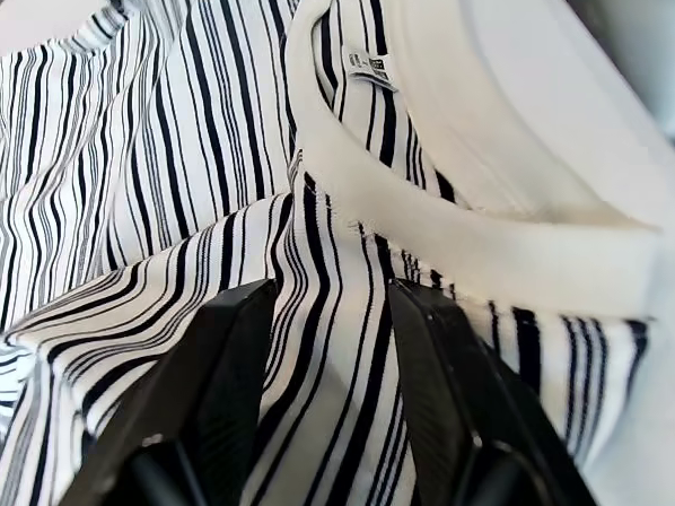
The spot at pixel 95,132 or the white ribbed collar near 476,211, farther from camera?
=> The spot at pixel 95,132
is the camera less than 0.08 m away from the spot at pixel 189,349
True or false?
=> True
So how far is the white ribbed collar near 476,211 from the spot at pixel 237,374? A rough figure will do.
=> 0.08 m
